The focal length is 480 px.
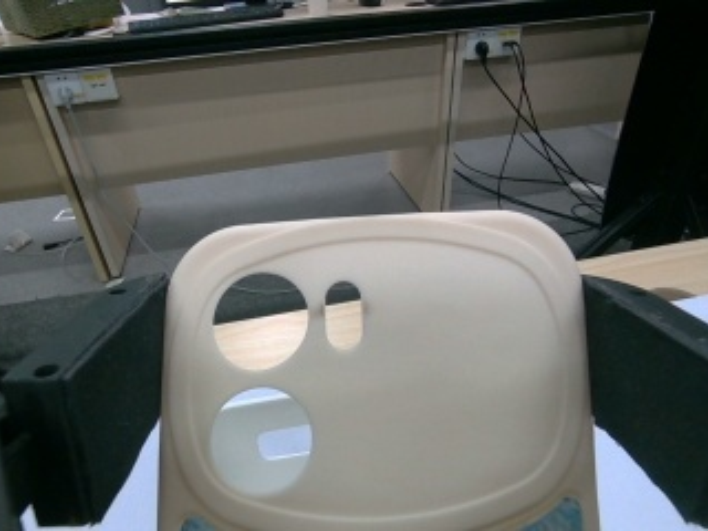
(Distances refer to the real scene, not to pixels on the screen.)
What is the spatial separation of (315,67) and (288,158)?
0.982 ft

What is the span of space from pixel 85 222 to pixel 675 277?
152.5 centimetres

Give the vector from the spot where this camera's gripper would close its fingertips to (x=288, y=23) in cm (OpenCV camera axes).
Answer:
(-14.2, -51.8, 88.8)

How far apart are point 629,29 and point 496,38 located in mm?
460

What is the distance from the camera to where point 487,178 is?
205.4 centimetres

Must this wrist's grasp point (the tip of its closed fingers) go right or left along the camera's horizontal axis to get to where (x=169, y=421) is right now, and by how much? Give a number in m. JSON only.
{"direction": "left", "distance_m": 0.039}

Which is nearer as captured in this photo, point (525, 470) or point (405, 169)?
point (525, 470)

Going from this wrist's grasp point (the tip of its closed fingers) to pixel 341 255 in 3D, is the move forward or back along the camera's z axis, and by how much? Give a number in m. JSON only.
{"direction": "back", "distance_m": 0.022}

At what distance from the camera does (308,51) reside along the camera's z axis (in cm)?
138.1

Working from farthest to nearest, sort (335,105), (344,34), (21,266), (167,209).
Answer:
(167,209), (21,266), (335,105), (344,34)

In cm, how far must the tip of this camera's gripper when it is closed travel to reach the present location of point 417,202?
186.2

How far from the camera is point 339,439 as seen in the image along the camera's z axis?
9.3 centimetres

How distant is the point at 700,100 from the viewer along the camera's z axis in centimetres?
114.9

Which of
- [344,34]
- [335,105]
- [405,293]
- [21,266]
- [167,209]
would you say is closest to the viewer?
[405,293]

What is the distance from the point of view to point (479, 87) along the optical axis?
152.4 centimetres

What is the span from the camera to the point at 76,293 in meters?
1.55

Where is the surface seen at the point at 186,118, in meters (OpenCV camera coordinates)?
(-0.497, -0.437, 1.398)

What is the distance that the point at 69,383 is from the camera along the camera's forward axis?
6.1 cm

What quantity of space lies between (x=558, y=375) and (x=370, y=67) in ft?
4.87

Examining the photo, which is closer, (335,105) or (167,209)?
(335,105)

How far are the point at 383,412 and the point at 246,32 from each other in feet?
3.44

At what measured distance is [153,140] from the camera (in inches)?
55.37

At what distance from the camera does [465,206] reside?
1.87 m

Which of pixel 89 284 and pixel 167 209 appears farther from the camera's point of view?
pixel 167 209

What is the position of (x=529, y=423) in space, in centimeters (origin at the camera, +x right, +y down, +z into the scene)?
(3.4, 3.1, 9.5)

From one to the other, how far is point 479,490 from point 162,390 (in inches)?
2.54

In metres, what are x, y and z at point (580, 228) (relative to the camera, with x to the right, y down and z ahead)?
(0.797, -0.129, 1.732)
